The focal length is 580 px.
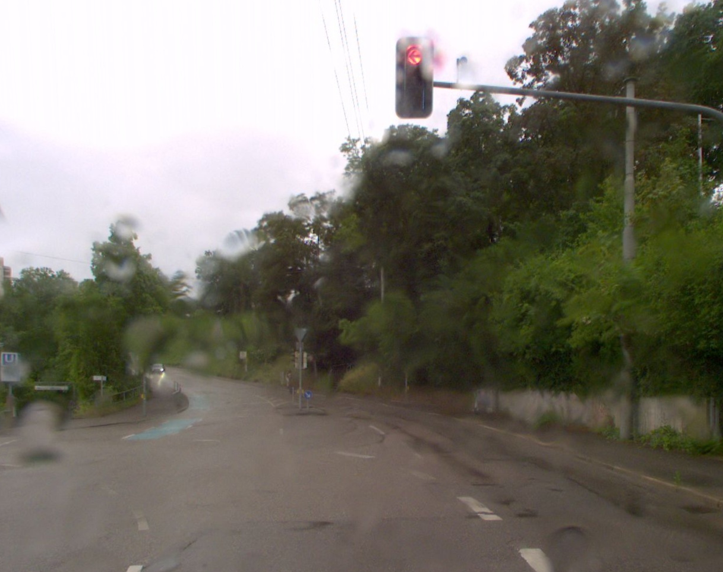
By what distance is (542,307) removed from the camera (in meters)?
19.9

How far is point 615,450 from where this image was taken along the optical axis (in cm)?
1241

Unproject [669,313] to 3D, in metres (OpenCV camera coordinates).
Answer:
(6.27, 0.57, 11.63)

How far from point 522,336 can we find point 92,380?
79.9 feet

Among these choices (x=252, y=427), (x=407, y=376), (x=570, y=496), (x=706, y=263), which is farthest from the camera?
(x=407, y=376)

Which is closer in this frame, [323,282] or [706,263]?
[706,263]

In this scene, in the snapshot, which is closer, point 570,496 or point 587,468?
point 570,496

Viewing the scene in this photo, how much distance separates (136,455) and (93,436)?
7.45 metres

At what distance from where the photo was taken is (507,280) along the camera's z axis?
21.2m

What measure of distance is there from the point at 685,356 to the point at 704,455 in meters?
2.28

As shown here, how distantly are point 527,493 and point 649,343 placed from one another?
23.3 feet

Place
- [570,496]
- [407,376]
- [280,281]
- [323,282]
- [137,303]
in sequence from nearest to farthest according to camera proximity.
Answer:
[570,496] < [407,376] < [137,303] < [280,281] < [323,282]

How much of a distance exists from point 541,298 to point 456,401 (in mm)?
13309

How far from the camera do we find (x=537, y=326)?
765 inches

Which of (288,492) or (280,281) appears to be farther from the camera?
(280,281)

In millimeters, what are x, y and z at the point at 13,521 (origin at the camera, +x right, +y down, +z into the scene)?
(-4539, 3020, 7255)

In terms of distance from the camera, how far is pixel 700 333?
11.8m

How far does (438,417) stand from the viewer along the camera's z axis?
25.3 meters

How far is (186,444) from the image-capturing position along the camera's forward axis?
54.3ft

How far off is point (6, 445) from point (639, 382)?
65.0 feet

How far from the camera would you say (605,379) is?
16551 millimetres

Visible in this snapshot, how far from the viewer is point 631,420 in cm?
1453

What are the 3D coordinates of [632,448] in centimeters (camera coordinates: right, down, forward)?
(623, 365, 1260)
